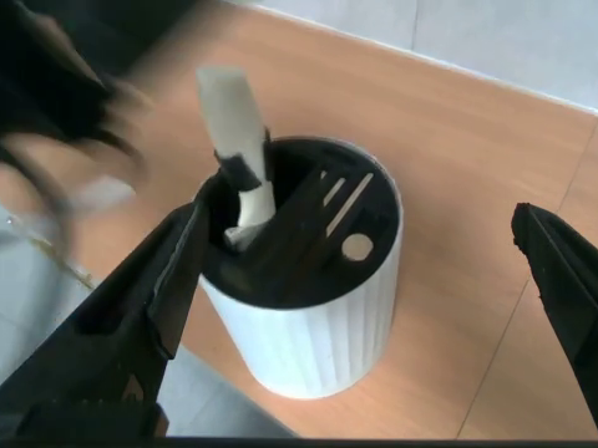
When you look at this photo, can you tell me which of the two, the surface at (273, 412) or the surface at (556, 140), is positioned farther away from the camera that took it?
The surface at (556, 140) is further.
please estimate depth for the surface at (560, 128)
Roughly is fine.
0.55 m, roughly.
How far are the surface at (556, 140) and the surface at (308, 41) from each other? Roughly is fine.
~0.47 m
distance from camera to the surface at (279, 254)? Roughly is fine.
About 0.27 m.
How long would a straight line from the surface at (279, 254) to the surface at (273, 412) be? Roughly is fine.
Somewhere around 0.19 m.
